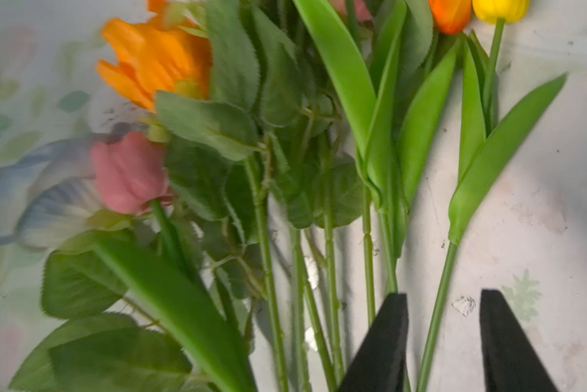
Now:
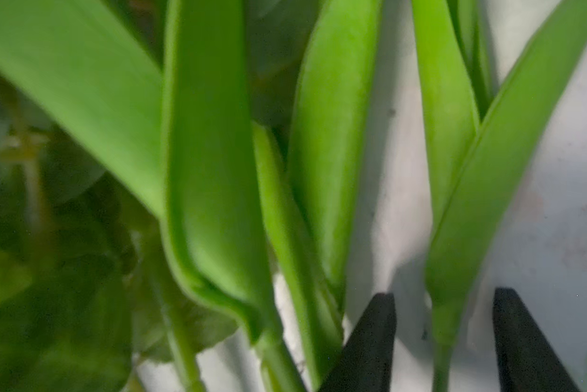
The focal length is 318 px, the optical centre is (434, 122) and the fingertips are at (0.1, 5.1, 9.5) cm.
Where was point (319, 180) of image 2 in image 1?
[409, 152]
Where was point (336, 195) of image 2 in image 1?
[416, 160]
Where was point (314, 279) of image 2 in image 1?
[399, 197]
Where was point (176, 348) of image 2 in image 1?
[326, 221]
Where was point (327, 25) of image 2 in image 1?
[426, 86]
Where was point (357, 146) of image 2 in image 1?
[430, 139]
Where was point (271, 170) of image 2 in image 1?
[392, 144]
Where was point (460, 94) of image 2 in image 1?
[478, 124]
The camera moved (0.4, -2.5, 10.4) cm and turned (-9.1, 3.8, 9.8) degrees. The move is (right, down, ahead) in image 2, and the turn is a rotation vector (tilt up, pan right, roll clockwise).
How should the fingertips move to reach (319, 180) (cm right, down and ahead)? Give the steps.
Match in image 1: (409, 152)
Lens distortion: small
Without the rotation = (409, 152) rotated by (9.1, -3.8, -9.8) degrees = (389, 107)
Parallax in y = 107 - 180 = -73 px
Pixels from centre = 107 - 122 = -15 px
Depth = (focal length * move down - pixels from centre * move ahead) / parallax = (318 * (-2.5) - (-15) * 10.4) / (-73) = (-795 - (-156)) / (-73) = -639 / (-73) = 8.8 cm
Right of the camera = (x - centre x) * depth / focal length = (319 - 434) * 8.8 / 318 = -3.2 cm
Down from the camera = (y - centre y) * depth / focal length = (180 - 122) * 8.8 / 318 = 1.6 cm
From the fingertips = (right, down, depth) - fingertips = (-3.2, 1.6, 8.8) - (0.1, 5.1, 9.5) = (-3.3, -3.5, -0.7) cm
Between the fingers? no
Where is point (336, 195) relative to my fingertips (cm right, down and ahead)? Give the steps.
Match in image 1: (416, 160)
Lens distortion: small
Without the rotation = (416, 160) rotated by (9.1, -3.8, -9.8) degrees = (397, 114)
Parallax in y = 114 - 195 = -81 px
Pixels from centre = 114 - 122 = -8 px
Depth = (focal length * move down - pixels from centre * move ahead) / parallax = (318 * (-2.5) - (-8) * 10.4) / (-81) = (-795 - (-83.2)) / (-81) = -711.8 / (-81) = 8.8 cm
Right of the camera = (x - centre x) * depth / focal length = (336 - 434) * 8.8 / 318 = -2.7 cm
Down from the camera = (y - centre y) * depth / focal length = (195 - 122) * 8.8 / 318 = 2.0 cm
From the fingertips = (right, down, depth) - fingertips = (-2.7, 2.0, 8.8) - (0.1, 5.1, 9.5) = (-2.8, -3.1, -0.7) cm
Between the fingers? no
